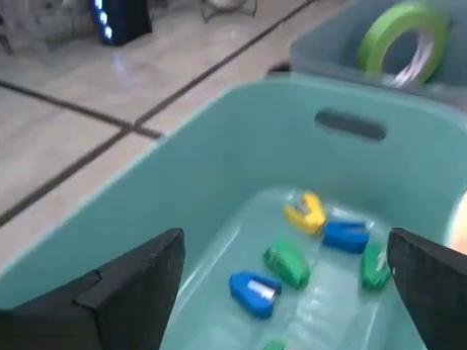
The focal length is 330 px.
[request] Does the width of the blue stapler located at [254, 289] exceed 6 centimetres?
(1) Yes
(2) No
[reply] (2) No
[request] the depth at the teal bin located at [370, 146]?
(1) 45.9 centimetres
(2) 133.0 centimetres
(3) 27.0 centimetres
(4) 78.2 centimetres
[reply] (3) 27.0 centimetres
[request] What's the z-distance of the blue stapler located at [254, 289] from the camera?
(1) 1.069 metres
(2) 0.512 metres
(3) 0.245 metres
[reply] (3) 0.245 metres
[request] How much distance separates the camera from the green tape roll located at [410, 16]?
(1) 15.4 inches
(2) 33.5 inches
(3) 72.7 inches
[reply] (1) 15.4 inches
